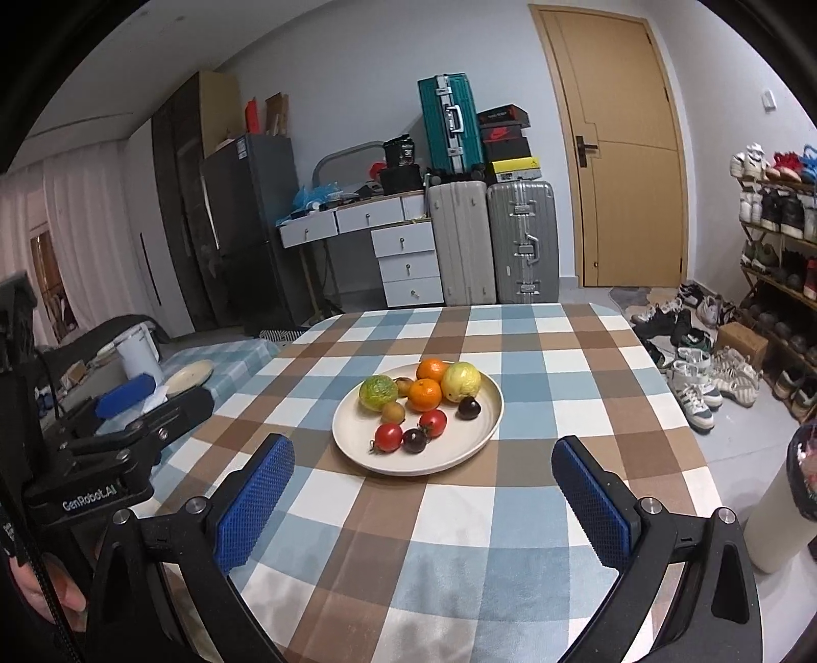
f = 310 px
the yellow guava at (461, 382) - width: 53 mm
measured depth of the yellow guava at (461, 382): 378 mm
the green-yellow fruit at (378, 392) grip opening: 54 mm
